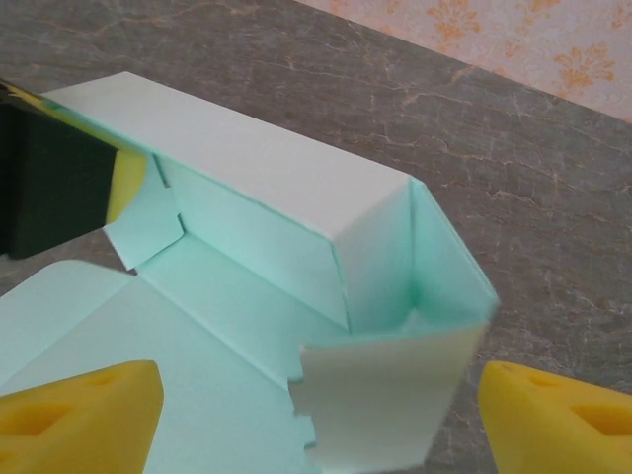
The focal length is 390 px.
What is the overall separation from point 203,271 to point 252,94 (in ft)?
0.855

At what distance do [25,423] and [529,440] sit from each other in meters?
0.095

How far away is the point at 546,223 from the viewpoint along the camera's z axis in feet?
1.169

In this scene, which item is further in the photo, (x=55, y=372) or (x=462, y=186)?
(x=462, y=186)

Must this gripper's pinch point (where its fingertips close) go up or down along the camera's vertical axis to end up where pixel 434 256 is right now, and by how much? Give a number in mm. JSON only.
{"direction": "up", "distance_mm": 29}

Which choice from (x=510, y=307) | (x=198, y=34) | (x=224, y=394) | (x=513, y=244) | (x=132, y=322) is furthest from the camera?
(x=198, y=34)

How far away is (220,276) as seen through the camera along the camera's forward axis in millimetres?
217

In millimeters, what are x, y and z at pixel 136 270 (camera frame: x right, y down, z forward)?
(-107, 21, 224)

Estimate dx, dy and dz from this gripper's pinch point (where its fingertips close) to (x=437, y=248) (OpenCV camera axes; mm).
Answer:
(32, -31, 11)

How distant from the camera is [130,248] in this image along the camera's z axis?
0.214 metres

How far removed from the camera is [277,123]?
1.311ft

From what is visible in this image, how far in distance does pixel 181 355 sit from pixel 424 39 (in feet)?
1.425

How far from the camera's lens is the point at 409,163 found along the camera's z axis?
382 mm

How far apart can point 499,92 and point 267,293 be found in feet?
1.202

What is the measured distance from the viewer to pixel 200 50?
1.451 ft

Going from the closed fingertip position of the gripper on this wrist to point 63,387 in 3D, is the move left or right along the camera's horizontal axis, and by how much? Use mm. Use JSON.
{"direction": "left", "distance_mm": 51}

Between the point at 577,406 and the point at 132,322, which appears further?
the point at 132,322

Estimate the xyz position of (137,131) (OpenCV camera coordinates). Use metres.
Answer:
(-0.060, -0.034, 0.127)

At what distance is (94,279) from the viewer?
21.5 cm

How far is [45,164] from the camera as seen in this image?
0.141 meters

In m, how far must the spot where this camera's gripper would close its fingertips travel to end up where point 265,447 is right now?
0.092

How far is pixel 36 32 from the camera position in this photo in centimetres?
45.1

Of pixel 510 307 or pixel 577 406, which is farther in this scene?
pixel 510 307

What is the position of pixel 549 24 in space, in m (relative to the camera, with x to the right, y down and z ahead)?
(0.226, -0.207, 0.377)

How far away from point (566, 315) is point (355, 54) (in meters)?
0.344

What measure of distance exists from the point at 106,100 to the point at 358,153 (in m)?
0.268

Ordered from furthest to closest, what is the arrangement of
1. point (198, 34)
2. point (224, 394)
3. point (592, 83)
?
point (198, 34) → point (592, 83) → point (224, 394)
